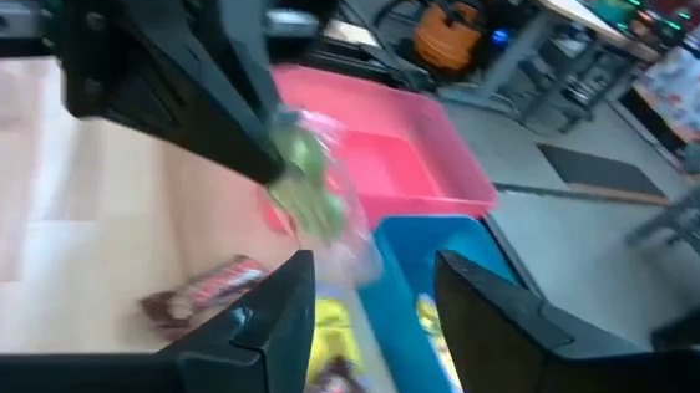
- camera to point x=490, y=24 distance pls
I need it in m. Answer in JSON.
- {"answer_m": 2.978}
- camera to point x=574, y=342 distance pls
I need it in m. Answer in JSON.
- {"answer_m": 0.062}
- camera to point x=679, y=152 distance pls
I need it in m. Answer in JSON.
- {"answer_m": 3.811}
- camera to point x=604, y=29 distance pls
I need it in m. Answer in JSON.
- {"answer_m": 2.558}
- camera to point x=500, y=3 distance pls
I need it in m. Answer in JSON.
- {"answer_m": 3.086}
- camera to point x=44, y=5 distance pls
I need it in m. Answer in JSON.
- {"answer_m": 0.121}
